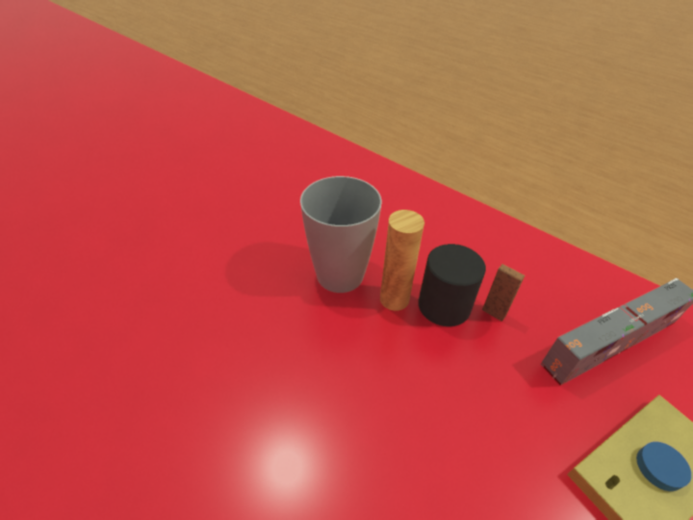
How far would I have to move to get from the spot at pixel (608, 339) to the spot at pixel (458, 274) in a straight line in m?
0.110

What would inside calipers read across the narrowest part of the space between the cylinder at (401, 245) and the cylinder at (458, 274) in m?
0.007

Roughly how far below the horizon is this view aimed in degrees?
46

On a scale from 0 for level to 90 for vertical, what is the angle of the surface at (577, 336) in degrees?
0

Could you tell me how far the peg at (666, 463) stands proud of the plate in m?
0.007

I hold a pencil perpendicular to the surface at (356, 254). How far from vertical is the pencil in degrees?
84

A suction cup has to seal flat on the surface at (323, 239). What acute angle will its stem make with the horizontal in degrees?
4

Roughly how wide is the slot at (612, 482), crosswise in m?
0.005

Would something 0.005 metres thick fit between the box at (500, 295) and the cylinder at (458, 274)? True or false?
true

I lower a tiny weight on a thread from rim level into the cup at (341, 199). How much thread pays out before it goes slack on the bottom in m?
0.079

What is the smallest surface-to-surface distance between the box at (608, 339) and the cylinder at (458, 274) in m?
0.062

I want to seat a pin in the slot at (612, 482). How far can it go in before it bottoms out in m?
0.008

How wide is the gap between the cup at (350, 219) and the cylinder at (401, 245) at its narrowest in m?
0.011

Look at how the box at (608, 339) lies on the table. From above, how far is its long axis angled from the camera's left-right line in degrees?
26

